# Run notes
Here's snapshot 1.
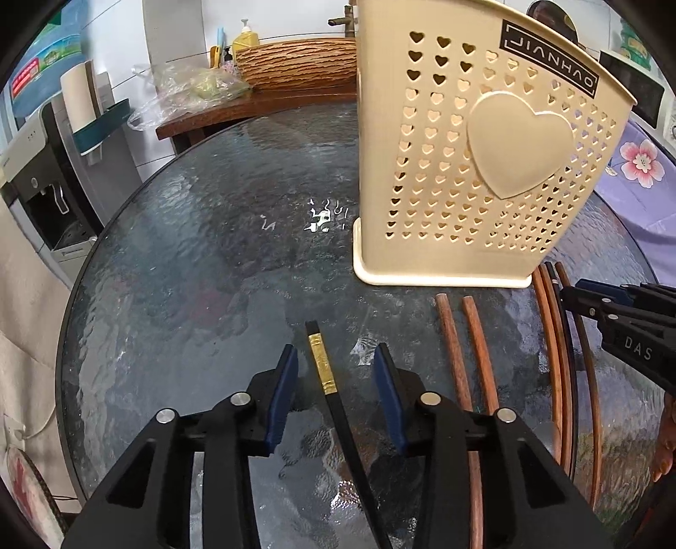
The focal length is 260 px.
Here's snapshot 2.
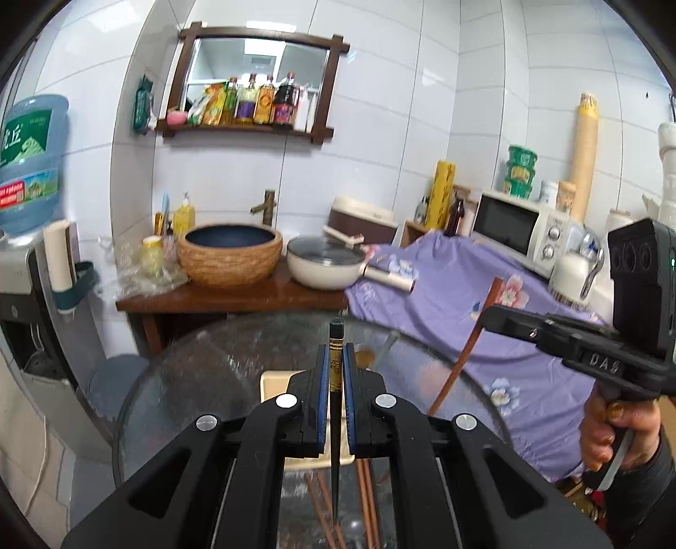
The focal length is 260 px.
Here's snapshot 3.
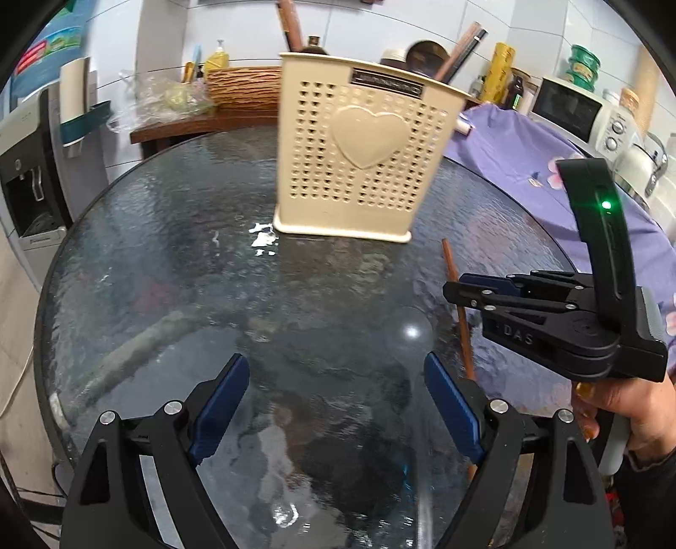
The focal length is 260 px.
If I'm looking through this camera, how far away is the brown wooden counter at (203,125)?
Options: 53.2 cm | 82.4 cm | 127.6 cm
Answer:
53.2 cm
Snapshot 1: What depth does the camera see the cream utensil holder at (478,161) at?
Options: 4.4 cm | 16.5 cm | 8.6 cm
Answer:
8.6 cm
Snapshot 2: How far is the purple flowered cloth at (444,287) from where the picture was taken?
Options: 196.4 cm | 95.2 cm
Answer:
95.2 cm
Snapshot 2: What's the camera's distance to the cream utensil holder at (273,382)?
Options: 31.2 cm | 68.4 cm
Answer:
31.2 cm
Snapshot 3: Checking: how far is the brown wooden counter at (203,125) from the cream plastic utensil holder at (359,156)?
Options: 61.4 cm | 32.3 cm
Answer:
61.4 cm
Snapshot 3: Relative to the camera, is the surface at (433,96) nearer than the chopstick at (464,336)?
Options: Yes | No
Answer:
Yes
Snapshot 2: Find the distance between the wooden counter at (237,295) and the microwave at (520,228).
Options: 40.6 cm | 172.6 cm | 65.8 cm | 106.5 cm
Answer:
106.5 cm
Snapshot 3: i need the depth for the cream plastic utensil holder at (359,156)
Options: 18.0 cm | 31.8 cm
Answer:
18.0 cm
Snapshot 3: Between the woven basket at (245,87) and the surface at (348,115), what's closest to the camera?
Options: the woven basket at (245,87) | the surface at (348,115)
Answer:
the surface at (348,115)
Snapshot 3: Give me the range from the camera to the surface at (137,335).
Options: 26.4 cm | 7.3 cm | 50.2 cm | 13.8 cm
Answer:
13.8 cm
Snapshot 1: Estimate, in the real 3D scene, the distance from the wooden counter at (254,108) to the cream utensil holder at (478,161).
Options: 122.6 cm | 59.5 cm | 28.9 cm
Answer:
59.5 cm
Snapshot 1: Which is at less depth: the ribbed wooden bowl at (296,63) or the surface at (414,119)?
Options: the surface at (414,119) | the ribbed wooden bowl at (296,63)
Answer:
the surface at (414,119)
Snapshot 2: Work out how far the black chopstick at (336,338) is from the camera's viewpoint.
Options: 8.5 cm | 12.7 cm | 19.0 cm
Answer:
12.7 cm
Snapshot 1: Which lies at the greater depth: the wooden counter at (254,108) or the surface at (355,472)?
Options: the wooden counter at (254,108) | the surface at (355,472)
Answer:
the wooden counter at (254,108)
